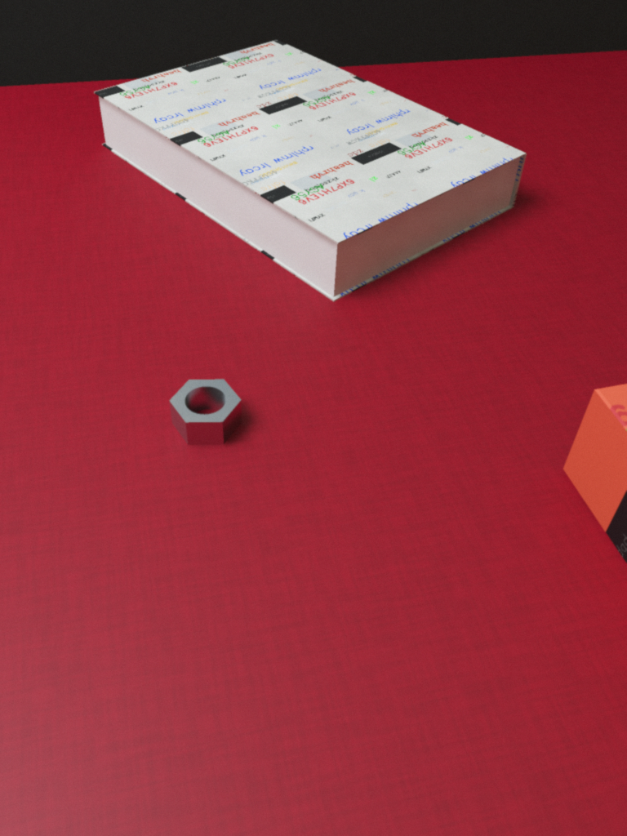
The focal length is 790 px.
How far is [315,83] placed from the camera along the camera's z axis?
50.9 cm

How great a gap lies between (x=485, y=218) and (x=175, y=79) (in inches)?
8.60

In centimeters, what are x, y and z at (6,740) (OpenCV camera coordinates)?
(-9.3, 9.8, 23.8)

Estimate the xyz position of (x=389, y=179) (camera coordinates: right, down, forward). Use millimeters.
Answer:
(41, -128, 423)

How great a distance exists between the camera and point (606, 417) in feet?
0.95

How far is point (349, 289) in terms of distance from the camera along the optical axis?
407 millimetres

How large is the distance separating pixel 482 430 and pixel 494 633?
0.323 feet

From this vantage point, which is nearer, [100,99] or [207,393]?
[207,393]

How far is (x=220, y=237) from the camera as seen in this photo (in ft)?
1.44

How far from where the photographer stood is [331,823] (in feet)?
0.74

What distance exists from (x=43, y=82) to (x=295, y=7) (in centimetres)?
24.3

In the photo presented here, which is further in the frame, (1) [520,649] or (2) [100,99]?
(2) [100,99]

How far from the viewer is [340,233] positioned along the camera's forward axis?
383 millimetres

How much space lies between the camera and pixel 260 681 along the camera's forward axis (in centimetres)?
25.4

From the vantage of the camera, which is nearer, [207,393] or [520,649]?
[520,649]

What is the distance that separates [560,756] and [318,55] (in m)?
0.70

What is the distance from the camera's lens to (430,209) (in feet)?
1.38
